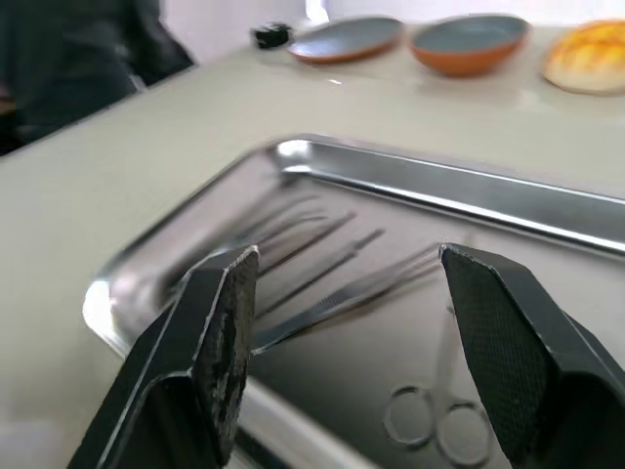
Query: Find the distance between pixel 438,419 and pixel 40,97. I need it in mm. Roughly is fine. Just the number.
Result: 1039
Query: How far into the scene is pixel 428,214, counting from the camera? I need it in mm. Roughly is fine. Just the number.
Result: 224
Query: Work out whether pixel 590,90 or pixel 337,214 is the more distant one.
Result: pixel 590,90
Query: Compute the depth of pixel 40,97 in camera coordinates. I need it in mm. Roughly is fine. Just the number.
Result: 853
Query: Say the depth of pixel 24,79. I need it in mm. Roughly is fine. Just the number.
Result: 826
